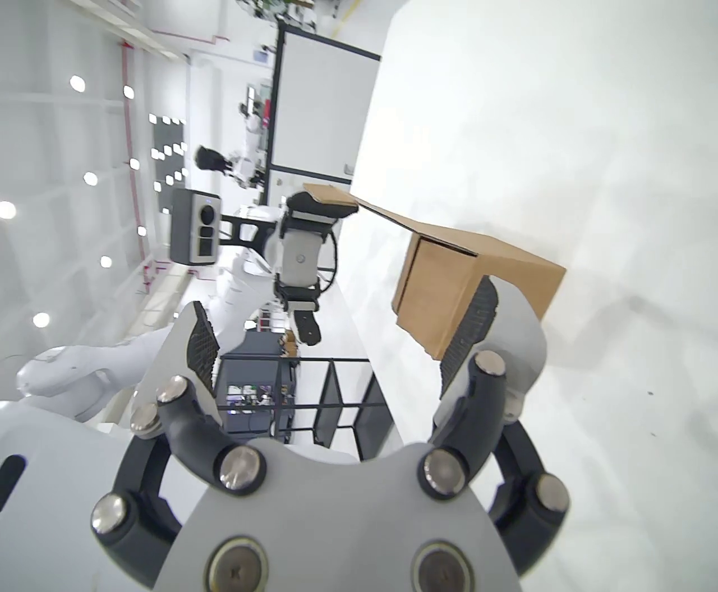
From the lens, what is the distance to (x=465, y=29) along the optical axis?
0.300 m

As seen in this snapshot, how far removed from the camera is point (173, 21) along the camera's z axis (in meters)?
4.637

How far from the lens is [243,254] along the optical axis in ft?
1.342

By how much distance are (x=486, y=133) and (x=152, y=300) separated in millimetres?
6902

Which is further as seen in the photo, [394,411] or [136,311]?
[136,311]

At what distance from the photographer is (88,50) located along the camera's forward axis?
3921 mm

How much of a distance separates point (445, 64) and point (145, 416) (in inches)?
17.90

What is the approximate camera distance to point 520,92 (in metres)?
0.225

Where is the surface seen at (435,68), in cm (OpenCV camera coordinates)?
(11.8, -30.0, 35.9)

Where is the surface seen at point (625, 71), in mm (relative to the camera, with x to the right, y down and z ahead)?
(173, -133, 146)

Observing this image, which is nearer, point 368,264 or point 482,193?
point 482,193

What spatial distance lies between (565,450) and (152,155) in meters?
7.395

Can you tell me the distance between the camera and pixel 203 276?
604.6 centimetres

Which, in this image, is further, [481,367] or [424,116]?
[424,116]

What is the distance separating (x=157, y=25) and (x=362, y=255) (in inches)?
288.29

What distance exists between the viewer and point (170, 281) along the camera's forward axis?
5784 mm

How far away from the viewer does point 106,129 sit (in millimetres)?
4605

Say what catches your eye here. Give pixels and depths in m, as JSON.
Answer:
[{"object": "carton", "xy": [449, 269], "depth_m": 0.184}]
